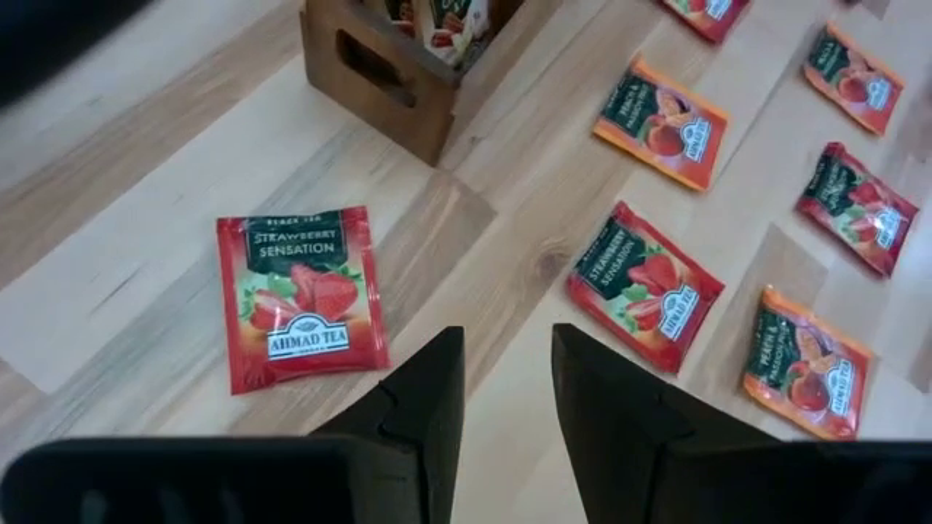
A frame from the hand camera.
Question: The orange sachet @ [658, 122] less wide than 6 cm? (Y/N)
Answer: N.

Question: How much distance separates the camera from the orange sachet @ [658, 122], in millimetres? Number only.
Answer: 278

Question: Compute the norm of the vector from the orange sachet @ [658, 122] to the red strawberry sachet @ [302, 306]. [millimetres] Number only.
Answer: 223

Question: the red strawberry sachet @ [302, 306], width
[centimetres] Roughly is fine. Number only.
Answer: 6

